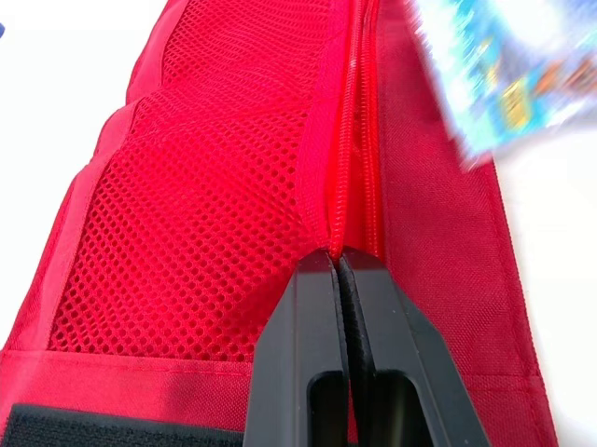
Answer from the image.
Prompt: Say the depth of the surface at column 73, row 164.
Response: 20.6cm or so.

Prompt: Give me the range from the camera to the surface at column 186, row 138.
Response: It's 15.4cm away.

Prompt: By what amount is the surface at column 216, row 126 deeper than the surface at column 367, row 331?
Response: Something like 8.9cm.

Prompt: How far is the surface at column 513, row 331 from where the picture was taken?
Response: Roughly 9.7cm.

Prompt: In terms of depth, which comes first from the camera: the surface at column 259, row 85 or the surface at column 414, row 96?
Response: It's the surface at column 414, row 96.

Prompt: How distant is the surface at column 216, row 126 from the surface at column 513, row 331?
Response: Roughly 12.8cm.

